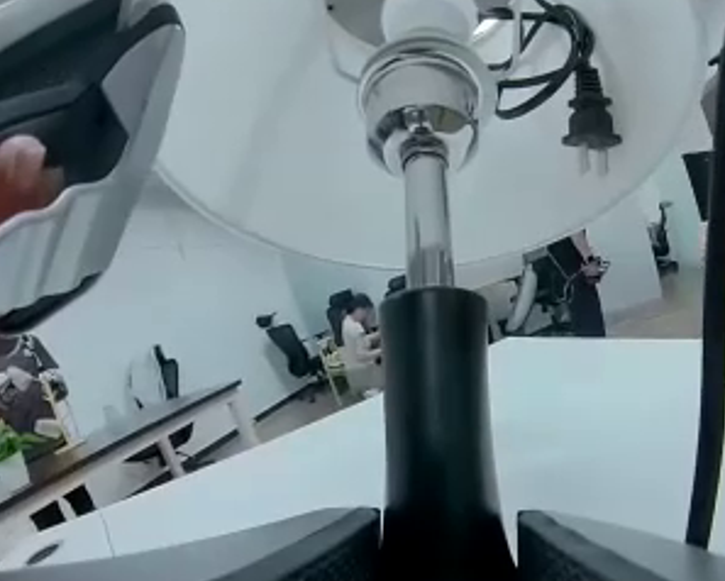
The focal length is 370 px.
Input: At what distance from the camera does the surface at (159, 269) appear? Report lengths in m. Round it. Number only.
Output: 3.8
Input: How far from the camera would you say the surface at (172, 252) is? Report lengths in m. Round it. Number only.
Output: 4.0
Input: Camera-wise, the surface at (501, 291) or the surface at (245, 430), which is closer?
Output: surface at (245, 430)
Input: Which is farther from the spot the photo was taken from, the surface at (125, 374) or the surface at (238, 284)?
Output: surface at (238, 284)
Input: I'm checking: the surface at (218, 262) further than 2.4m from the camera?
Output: yes
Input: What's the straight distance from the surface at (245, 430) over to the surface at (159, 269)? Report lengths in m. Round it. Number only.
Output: 2.8
